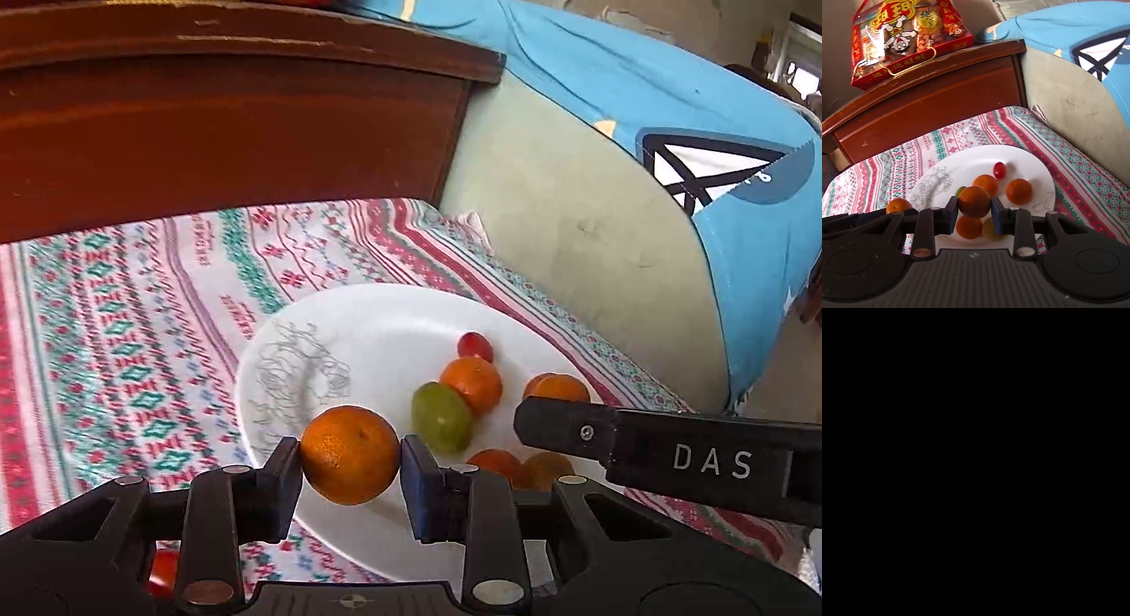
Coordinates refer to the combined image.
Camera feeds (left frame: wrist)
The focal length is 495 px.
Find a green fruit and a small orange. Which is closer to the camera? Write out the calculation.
Green fruit: at (441, 415), depth: about 21.8 cm
Small orange: at (350, 456), depth: about 13.5 cm
Comparison: 13.5 < 21.8
Closer to the camera: small orange
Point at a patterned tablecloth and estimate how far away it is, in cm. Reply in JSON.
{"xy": [22, 350], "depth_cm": 21.6}
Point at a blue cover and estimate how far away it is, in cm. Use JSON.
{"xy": [686, 150], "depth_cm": 27.5}
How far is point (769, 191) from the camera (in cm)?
23.4
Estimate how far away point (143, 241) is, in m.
0.28
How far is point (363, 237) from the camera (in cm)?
38.1
